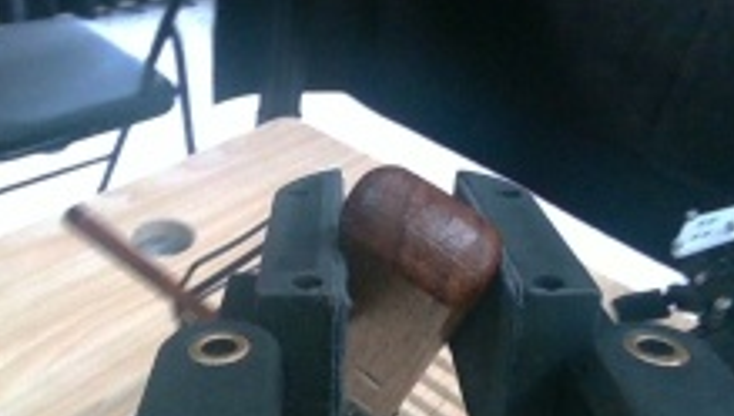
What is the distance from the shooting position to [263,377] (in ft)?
0.219

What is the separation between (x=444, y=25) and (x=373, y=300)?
1.566 metres

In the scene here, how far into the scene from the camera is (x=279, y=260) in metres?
0.084

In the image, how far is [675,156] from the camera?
1345 mm

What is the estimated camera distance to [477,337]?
0.300 ft

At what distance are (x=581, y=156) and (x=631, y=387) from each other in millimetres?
1465

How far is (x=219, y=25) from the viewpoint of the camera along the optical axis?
161.7 centimetres

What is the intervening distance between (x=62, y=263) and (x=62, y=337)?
0.080 m

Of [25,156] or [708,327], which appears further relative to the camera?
[25,156]

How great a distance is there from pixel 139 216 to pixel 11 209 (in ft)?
3.417

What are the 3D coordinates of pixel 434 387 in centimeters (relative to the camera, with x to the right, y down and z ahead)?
(4.5, 12.3, 50.1)

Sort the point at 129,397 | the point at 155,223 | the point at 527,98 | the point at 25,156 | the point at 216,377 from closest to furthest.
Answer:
1. the point at 216,377
2. the point at 129,397
3. the point at 155,223
4. the point at 25,156
5. the point at 527,98

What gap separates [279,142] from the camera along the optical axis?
746 mm

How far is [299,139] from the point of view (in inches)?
29.80

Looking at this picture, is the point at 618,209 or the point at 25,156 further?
the point at 618,209

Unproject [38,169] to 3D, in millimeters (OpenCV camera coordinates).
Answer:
(-749, -88, 1616)

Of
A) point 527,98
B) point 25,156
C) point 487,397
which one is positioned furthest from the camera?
point 527,98

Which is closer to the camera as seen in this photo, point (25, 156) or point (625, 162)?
point (25, 156)

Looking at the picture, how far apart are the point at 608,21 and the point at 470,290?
1.386 metres

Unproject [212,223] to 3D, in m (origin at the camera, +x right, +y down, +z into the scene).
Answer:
(-0.132, 0.013, 0.615)

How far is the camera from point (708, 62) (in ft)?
4.142

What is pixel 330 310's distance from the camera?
0.252 feet

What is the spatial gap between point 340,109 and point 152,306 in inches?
48.97
